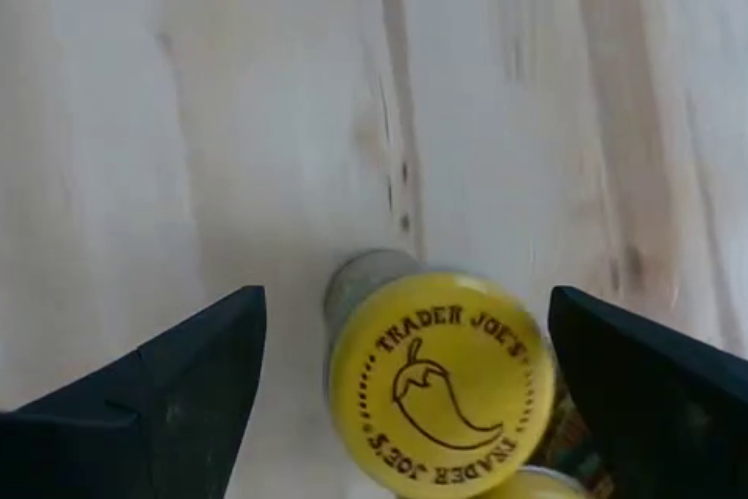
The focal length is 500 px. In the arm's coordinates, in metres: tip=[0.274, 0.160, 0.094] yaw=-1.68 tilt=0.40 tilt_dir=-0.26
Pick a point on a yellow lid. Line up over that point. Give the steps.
Yellow lid: at (441, 368)
Where the gripper would land: (412, 307)
Offset right in the image ≈ 0.005 m
Offset up in the image ≈ -0.012 m
Image right, in the arm's axes = (cos(yaw), sin(yaw)) = (cos(-1.68), sin(-1.68)) = (-0.109, -0.994)
Image up, in the arm's axes = (-sin(yaw), cos(yaw)) = (0.994, -0.109)
Move = offset right * image right + offset up * image up = 0.005 * (-0.109, -0.994) + (-0.012) * (0.994, -0.109) = (-0.012, -0.004) m
Target = tip + move = (0.274, 0.160) + (-0.012, -0.004) = (0.262, 0.156) m
Distance to move = sqrt((-0.012)^2 + (-0.004)^2) = 0.013 m
Lined up to begin with (within 0.02 m)? 0.013 < 0.02, so yes
